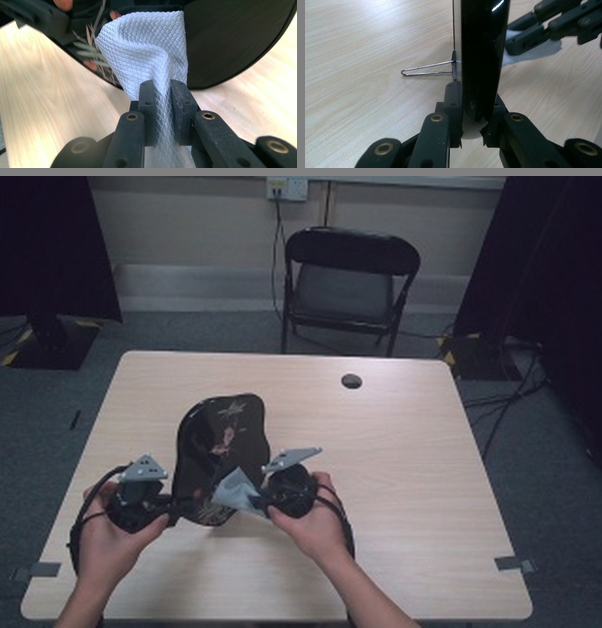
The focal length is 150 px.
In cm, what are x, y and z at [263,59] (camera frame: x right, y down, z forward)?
(14.0, -3.0, 18.2)

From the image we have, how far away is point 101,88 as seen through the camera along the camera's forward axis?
7.78 inches

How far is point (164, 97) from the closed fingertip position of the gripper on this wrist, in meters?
0.020

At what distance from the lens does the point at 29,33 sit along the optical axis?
0.921 feet

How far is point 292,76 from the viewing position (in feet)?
0.549

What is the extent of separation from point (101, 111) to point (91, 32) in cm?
9.8

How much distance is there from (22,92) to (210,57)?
25.3 cm

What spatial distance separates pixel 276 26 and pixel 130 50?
0.103 m

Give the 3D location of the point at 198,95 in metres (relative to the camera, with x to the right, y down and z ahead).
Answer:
(0.058, 0.013, 0.174)

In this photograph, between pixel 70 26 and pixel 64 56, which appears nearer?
pixel 70 26

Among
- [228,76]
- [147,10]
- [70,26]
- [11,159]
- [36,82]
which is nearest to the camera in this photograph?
[147,10]

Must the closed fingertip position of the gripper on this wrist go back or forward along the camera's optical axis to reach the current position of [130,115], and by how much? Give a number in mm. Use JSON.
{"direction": "back", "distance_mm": 41}

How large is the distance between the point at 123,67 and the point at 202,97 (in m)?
0.107

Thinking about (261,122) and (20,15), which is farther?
(261,122)

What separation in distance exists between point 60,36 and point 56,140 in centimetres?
12.1

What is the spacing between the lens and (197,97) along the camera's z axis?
17.3 cm

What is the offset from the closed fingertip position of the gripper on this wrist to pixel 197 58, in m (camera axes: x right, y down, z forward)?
(0.035, -0.031, 0.023)

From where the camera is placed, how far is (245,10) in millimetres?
100

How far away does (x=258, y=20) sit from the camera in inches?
4.08

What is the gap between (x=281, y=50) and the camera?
0.603 ft

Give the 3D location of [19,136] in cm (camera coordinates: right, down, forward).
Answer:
(-15.7, 6.4, 18.5)

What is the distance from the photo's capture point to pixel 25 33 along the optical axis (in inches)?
11.13

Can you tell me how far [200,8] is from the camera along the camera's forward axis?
3.98 inches

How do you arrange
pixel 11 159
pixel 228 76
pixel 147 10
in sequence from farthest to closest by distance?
pixel 11 159 → pixel 228 76 → pixel 147 10

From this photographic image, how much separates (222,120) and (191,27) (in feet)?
0.223

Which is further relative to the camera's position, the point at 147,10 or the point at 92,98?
the point at 92,98

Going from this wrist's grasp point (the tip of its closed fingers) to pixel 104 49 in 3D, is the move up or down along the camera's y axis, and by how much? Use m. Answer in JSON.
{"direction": "up", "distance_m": 0.032}
